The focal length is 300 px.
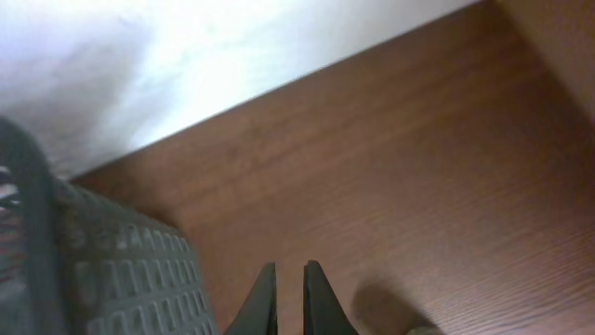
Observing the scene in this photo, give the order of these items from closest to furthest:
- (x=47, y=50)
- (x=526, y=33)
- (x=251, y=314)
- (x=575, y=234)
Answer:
(x=251, y=314)
(x=47, y=50)
(x=575, y=234)
(x=526, y=33)

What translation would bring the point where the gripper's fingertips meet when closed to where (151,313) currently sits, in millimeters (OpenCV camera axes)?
(-125, 92, 165)

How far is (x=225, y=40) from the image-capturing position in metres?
0.336

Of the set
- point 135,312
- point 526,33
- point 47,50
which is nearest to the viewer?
point 135,312

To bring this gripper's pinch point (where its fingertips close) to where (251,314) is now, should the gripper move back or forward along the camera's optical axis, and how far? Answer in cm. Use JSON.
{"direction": "back", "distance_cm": 3.2}

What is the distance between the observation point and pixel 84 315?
189mm

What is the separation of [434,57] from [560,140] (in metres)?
0.202

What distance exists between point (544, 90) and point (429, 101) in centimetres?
15.9

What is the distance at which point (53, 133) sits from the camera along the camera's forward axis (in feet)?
1.179

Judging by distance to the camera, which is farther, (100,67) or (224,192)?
(224,192)

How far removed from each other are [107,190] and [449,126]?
20.08 inches

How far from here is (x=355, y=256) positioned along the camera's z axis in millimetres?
391

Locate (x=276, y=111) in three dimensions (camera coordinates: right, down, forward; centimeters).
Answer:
(-2.8, -8.4, 45.7)

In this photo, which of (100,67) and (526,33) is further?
(526,33)

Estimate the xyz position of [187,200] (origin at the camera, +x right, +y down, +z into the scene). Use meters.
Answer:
(-0.155, 0.049, 0.435)

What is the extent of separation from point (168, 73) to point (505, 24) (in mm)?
491

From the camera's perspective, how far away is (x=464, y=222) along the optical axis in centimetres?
38.8

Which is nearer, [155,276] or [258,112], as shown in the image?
[155,276]

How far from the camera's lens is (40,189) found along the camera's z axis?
0.209 metres

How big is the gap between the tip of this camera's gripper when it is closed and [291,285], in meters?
0.319

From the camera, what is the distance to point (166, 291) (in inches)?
11.95

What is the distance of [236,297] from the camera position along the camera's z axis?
0.393 m

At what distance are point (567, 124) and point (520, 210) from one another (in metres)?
0.142

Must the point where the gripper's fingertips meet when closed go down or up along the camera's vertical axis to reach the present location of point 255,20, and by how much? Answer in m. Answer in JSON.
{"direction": "up", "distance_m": 0.194}

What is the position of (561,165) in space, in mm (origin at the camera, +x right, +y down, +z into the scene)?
(352, -2, 394)

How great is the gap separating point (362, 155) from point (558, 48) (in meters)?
0.305

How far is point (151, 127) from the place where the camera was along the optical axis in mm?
430
